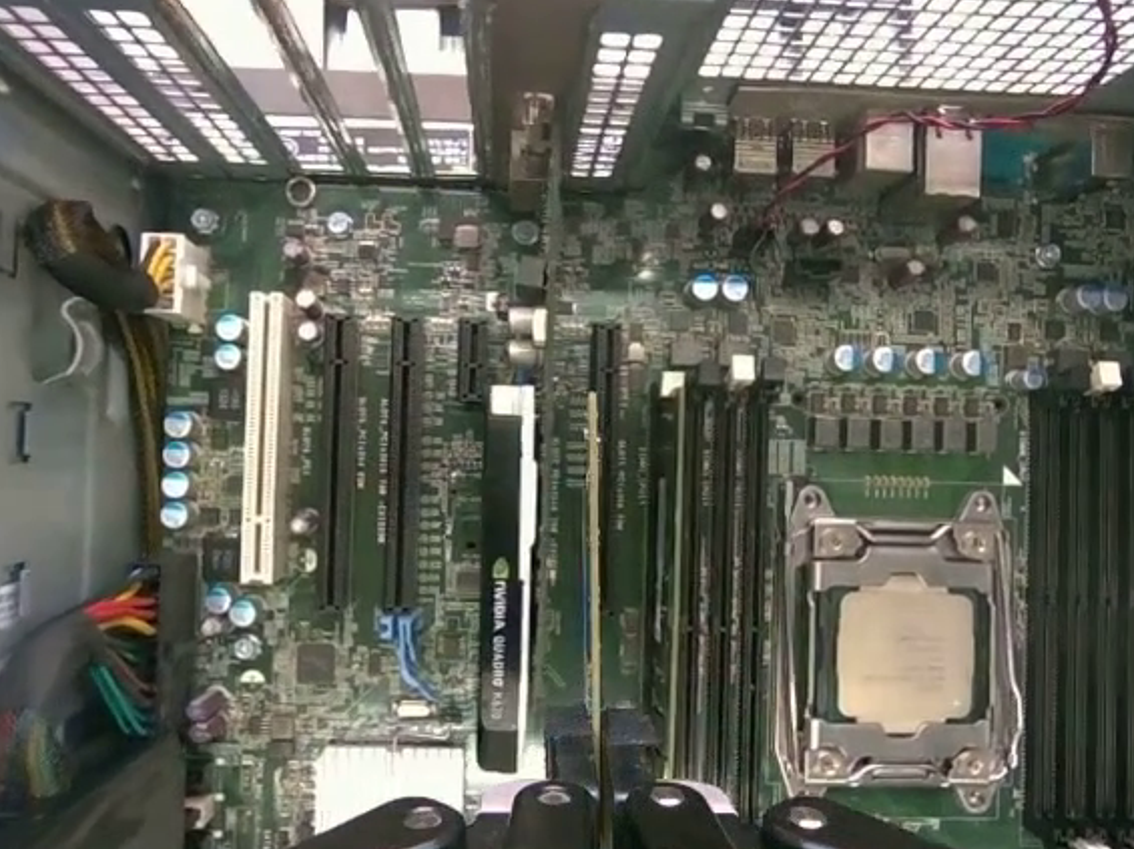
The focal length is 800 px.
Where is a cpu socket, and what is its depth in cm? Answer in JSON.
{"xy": [896, 677], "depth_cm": 24.5}
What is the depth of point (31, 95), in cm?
18.4
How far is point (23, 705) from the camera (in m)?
0.17
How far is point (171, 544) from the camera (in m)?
0.24
